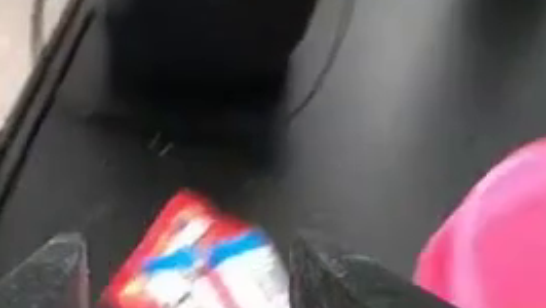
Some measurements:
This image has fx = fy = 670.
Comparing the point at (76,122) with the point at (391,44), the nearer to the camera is the point at (76,122).
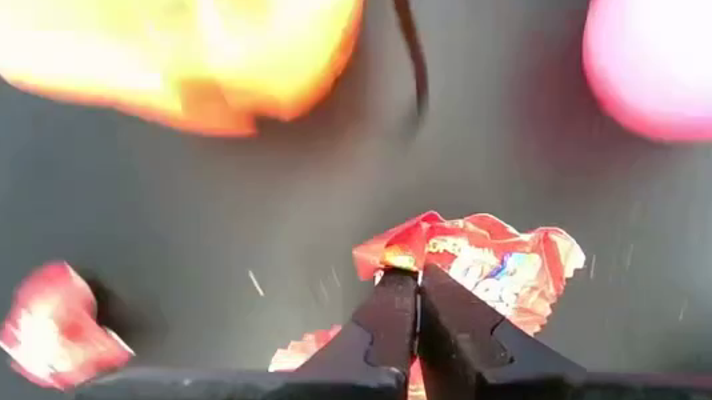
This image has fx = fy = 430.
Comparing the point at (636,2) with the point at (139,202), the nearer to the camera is the point at (636,2).
